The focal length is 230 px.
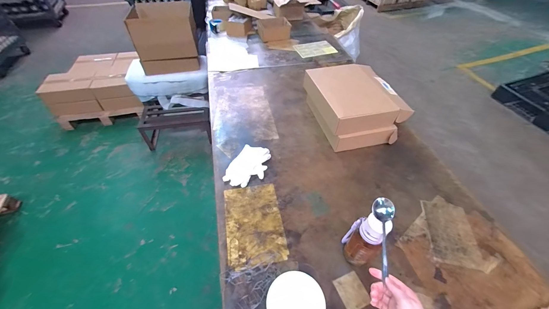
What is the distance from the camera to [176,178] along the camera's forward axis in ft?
5.958

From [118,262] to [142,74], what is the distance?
1.289 meters

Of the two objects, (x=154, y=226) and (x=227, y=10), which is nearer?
(x=154, y=226)

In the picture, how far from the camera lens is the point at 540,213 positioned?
5.324ft

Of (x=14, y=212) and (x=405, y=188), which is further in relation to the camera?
(x=14, y=212)

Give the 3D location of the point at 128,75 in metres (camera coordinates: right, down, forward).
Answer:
(-1.110, -0.600, 1.770)

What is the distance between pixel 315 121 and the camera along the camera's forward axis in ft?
3.622

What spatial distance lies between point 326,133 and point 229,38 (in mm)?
1114

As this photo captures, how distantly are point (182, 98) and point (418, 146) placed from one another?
1.741 metres

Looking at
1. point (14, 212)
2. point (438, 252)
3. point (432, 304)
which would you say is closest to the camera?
point (432, 304)

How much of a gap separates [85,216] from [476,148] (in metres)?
3.117

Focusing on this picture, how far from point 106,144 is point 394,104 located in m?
2.239

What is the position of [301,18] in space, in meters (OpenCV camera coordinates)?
(0.211, -1.076, 1.852)

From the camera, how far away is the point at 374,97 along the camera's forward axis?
97.0 centimetres

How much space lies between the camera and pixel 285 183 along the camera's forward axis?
2.814 ft

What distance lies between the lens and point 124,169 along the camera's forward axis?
73.01 inches

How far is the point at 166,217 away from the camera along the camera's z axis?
159.0cm

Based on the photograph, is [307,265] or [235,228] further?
[235,228]

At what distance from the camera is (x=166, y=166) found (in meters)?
1.889

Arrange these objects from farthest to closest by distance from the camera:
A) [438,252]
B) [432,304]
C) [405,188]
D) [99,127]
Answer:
[99,127] → [405,188] → [438,252] → [432,304]

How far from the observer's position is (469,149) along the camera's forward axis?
2079 mm

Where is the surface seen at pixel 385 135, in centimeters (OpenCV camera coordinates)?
(44.6, -7.6, 94.1)

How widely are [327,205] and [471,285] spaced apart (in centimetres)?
43.3
